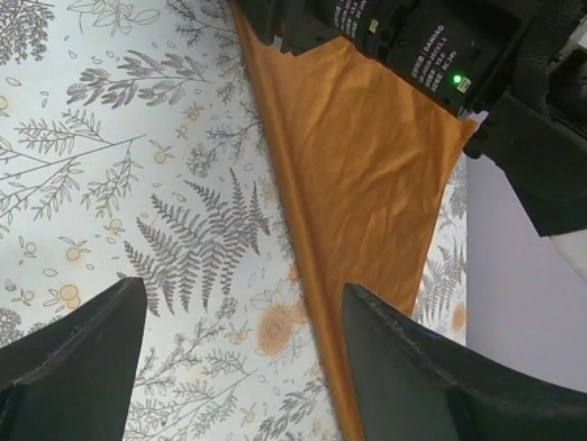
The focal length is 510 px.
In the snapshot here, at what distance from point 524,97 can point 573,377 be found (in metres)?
0.601

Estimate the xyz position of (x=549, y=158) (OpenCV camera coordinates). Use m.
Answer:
(0.112, -0.027, 0.236)

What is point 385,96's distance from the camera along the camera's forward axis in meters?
0.533

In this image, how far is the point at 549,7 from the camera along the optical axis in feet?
0.743

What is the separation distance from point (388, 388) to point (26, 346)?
0.227 feet

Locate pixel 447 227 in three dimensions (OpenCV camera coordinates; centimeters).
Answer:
(19.4, 0.9, 67.1)

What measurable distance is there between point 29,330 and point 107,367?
0.712 ft

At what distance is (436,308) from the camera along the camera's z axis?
0.670 meters

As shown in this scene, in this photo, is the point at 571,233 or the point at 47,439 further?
the point at 571,233

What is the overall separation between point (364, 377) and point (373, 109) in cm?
43.1

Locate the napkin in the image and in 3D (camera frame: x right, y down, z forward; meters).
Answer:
[361,173], at (0.066, -0.046, 0.517)

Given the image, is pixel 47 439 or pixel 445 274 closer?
pixel 47 439

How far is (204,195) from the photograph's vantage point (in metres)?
0.378

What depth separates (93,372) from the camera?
9.9cm

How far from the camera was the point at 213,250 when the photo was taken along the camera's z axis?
0.389m

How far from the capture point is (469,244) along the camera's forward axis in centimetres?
74.4

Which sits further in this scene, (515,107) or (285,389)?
(285,389)

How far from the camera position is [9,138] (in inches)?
10.72
